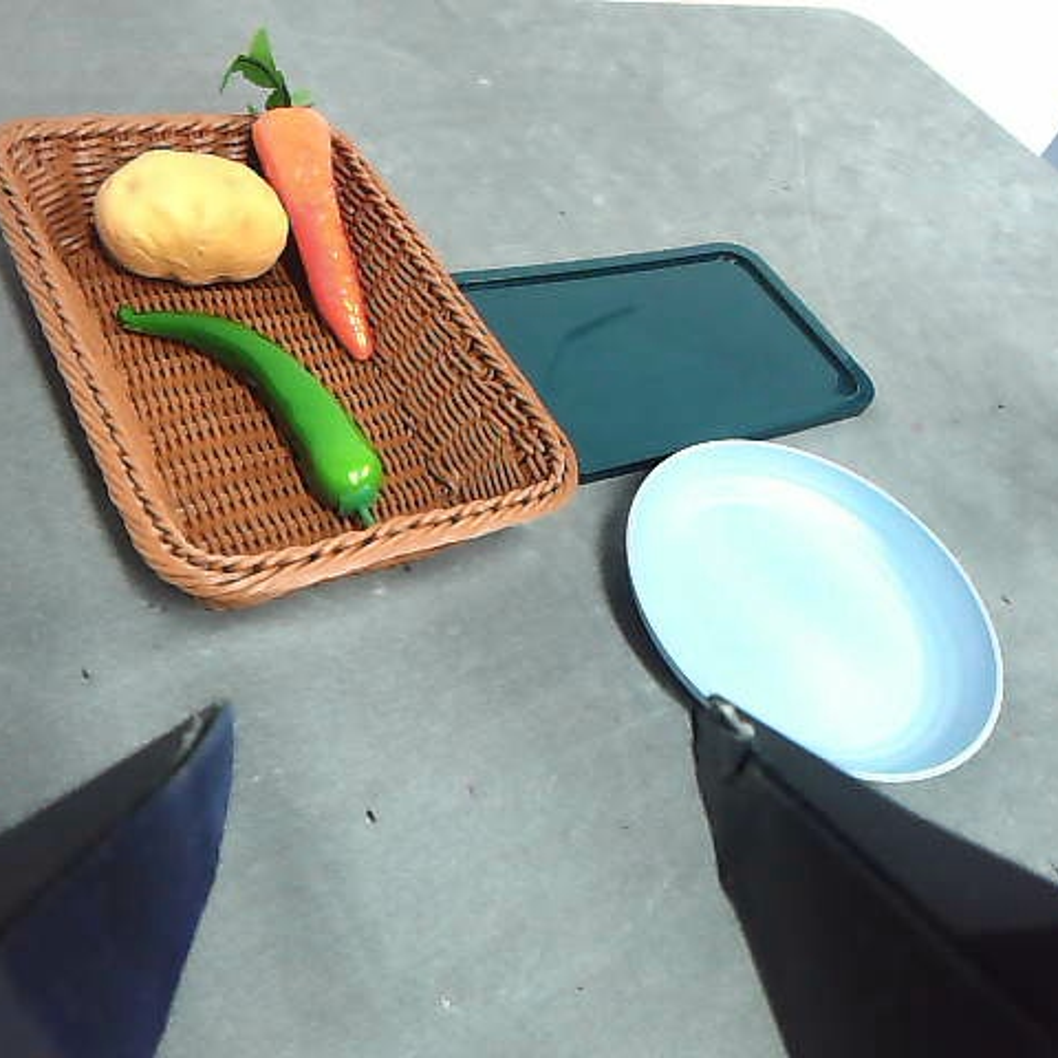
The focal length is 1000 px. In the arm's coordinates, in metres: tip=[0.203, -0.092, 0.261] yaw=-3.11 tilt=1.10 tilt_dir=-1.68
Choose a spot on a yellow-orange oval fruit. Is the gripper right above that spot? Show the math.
Yellow-orange oval fruit: pixel (190, 217)
Where the gripper would land: below the image
Offset right in the image ≈ -0.090 m
Offset up in the image ≈ 0.371 m
Image right, in the arm's axes = (cos(yaw), sin(yaw)) = (cos(-3.11), sin(-3.11)) = (-1.000, -0.032)
Image up, in the arm's axes = (-sin(yaw), cos(yaw)) = (0.032, -1.000)
Move = offset right × image right + offset up × image up = -0.090 × (-1.000, -0.032) + 0.371 × (0.032, -1.000) = (0.102, -0.368) m
Target = tip + move = (0.203, -0.092) + (0.102, -0.368) = (0.305, -0.460) m
Distance to move = √(0.102² + (-0.368)²) = 0.382 m
Lined up (within 0.02 m)? 0.382 ≥ 0.02, so no
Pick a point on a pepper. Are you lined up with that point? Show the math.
Pepper: pixel (325, 435)
Where the gripper would land: below the image
Offset right in the image ≈ -0.014 m
Offset up in the image ≈ 0.265 m
Image right, in the arm's axes = (cos(yaw), sin(yaw)) = (cos(-3.11), sin(-3.11)) = (-1.000, -0.032)
Image up, in the arm's axes = (-sin(yaw), cos(yaw)) = (0.032, -1.000)
Move = offset right × image right + offset up × image up = -0.014 × (-1.000, -0.032) + 0.265 × (0.032, -1.000) = (0.022, -0.265) m
Target = tip + move = (0.203, -0.092) + (0.022, -0.265) = (0.225, -0.357) m
Distance to move = √(0.022² + (-0.265)²) = 0.266 m
Lined up (within 0.02 m)? 0.266 ≥ 0.02, so no
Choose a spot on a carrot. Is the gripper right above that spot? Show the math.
Carrot: pixel (314, 199)
Where the gripper would land: below the image
Offset right in the image ≈ -0.035 m
Offset up in the image ≈ 0.408 m
Image right, in the arm's axes = (cos(yaw), sin(yaw)) = (cos(-3.11), sin(-3.11)) = (-1.000, -0.032)
Image up, in the arm's axes = (-sin(yaw), cos(yaw)) = (0.032, -1.000)
Move = offset right × image right + offset up × image up = -0.035 × (-1.000, -0.032) + 0.408 × (0.032, -1.000) = (0.048, -0.407) m
Target = tip + move = (0.203, -0.092) + (0.048, -0.407) = (0.251, -0.499) m
Distance to move = √(0.048² + (-0.407)²) = 0.410 m
Lined up (within 0.02 m)? 0.410 ≥ 0.02, so no
